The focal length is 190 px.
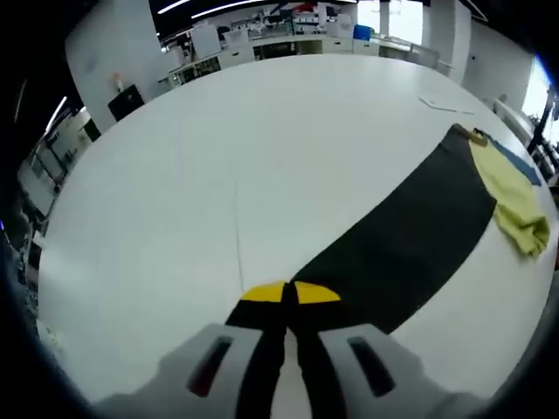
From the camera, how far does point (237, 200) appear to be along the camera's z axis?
0.193 meters

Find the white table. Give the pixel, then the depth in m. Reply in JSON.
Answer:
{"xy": [218, 174], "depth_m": 0.220}

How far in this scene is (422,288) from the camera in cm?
11.5

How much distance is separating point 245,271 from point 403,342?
151mm

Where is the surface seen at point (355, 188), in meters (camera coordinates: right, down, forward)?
(0.072, -0.018, 0.185)

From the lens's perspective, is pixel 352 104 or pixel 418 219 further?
pixel 352 104

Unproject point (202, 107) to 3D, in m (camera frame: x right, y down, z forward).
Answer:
(-0.209, -0.237, 0.370)

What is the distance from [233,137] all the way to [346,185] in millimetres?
184

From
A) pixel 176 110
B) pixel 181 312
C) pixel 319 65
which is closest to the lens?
pixel 181 312

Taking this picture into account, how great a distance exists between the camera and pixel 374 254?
0.458ft

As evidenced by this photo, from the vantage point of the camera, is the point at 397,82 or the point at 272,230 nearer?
the point at 272,230

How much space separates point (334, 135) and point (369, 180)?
8.9 centimetres

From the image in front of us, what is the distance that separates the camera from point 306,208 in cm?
17.8

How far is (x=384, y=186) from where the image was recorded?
0.182 m

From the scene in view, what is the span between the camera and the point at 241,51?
1414mm

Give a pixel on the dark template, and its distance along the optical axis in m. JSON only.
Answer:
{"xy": [411, 236], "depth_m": 0.143}

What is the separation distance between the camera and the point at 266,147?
0.238 metres

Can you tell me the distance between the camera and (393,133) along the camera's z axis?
0.236 m

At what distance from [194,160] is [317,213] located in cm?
19.8
